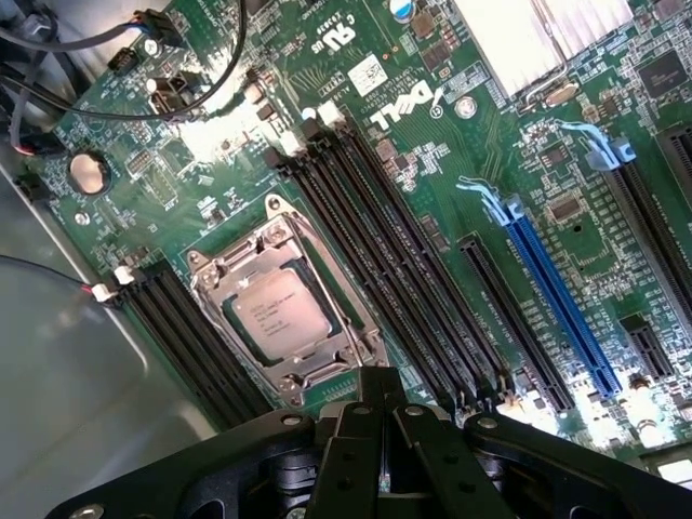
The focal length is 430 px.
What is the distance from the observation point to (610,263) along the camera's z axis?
0.175m

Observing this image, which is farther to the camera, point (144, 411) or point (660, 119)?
point (144, 411)

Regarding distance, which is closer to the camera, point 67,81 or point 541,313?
point 541,313

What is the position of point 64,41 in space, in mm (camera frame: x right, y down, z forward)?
(-146, -116, 219)

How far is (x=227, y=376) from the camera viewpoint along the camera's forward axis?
24.1 cm

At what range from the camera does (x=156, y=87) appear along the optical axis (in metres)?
0.186

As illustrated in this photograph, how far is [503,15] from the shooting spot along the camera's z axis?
5.84 inches

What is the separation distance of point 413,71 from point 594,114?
0.230 feet

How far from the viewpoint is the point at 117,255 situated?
0.237 metres

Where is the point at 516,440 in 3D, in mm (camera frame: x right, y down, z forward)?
(39, 40, 96)

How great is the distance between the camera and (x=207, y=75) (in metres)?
0.191

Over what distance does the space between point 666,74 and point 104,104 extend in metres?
0.242

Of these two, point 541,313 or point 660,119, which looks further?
point 541,313

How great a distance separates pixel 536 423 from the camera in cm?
20.5

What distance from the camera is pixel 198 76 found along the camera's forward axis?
192mm

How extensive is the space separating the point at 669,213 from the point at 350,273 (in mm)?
131

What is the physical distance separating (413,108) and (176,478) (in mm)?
153
